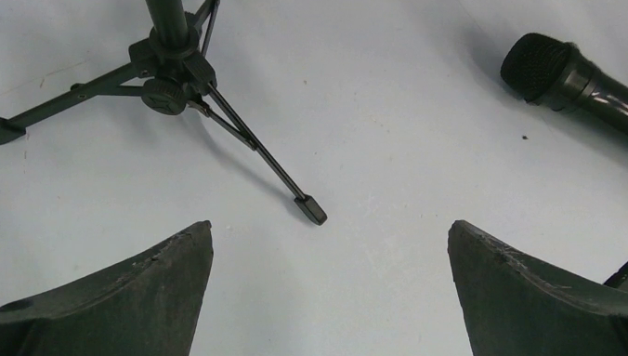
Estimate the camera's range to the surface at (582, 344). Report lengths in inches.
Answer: Somewhere near 2.6 inches.
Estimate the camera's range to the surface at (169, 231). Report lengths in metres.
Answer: About 0.240 metres.
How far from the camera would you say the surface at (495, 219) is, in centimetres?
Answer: Somewhere near 27.9 centimetres.
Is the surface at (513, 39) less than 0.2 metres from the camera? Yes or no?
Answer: No
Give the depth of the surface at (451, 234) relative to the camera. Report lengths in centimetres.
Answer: I'd say 14.4 centimetres.
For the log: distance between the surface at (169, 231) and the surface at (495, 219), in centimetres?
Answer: Best guess: 21.8 centimetres.
